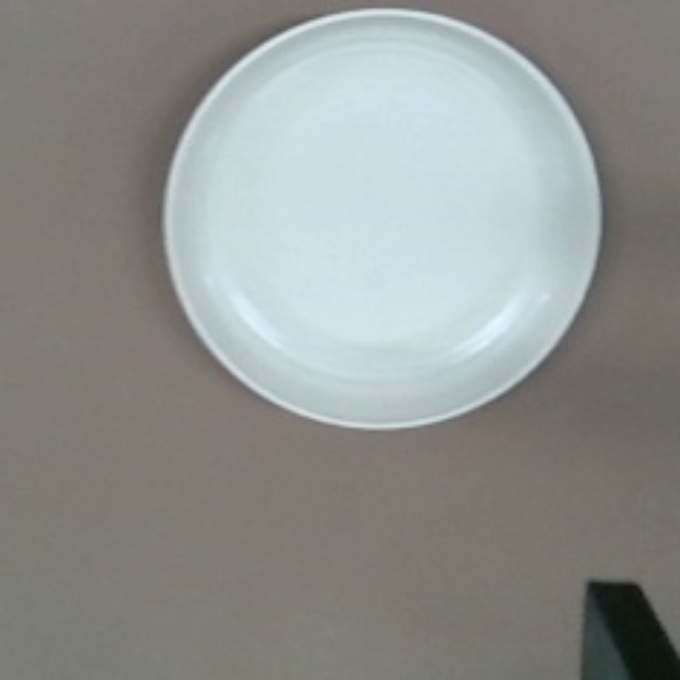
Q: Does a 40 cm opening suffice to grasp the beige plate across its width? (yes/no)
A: Yes
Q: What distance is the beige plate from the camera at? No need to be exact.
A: ~53 cm
